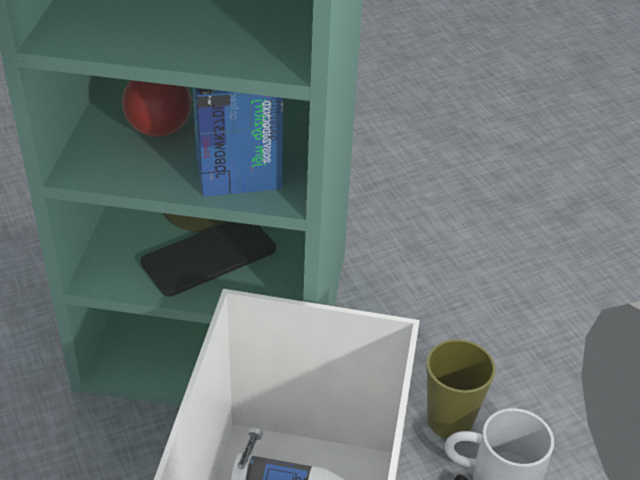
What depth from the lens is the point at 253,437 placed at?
1095mm

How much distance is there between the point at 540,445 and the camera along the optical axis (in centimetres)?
111.4

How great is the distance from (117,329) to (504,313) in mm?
494

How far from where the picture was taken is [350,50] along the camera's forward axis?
105.1 centimetres

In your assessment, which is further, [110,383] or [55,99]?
[110,383]

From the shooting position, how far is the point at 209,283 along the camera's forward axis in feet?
3.65

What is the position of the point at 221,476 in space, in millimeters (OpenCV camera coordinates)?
(-109, 261, 1121)

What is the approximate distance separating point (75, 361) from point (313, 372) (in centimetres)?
28.5

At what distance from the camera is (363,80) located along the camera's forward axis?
67.02 inches

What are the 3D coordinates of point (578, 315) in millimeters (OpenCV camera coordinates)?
(336, 98, 1323)

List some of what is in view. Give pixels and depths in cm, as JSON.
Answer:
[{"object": "phone", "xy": [206, 256], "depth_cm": 113.0}, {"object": "box", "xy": [238, 141], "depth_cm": 94.7}]

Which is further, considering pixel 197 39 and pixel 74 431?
pixel 74 431

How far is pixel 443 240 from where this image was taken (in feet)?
4.66

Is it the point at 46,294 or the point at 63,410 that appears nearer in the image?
the point at 63,410

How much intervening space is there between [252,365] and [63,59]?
0.39 m

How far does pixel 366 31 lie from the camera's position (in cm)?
181.6

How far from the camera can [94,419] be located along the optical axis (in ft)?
3.86

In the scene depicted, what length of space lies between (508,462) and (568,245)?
45.4cm
